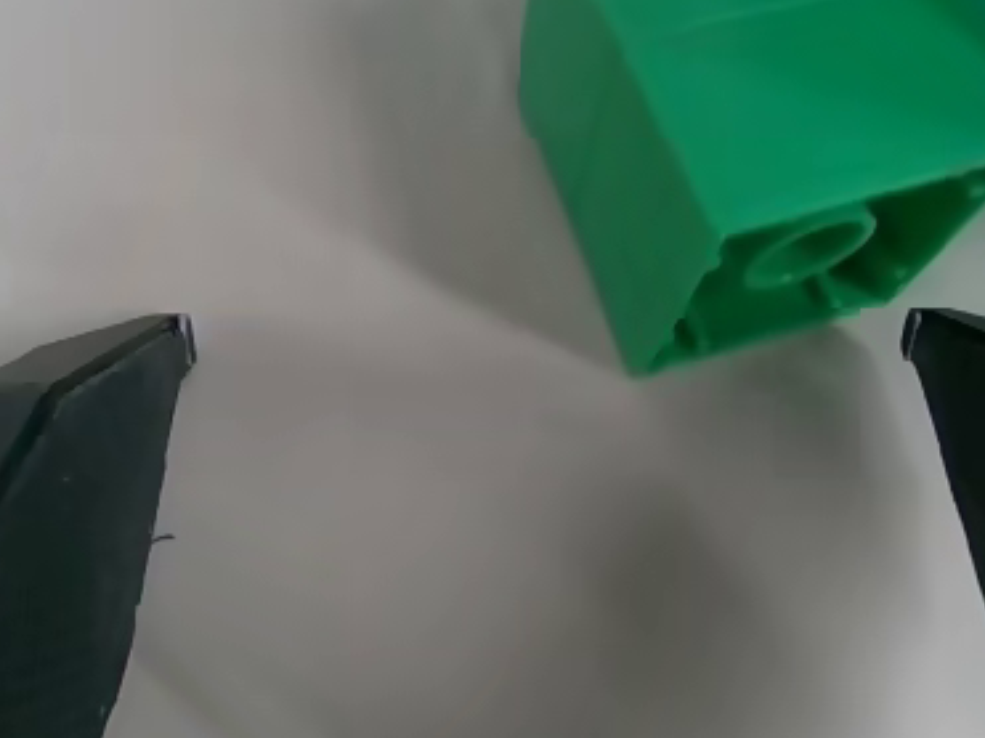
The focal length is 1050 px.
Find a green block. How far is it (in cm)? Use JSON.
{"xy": [771, 118], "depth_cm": 8.6}
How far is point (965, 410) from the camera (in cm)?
8.9
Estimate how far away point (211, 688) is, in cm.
9.0
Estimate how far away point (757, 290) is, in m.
0.104
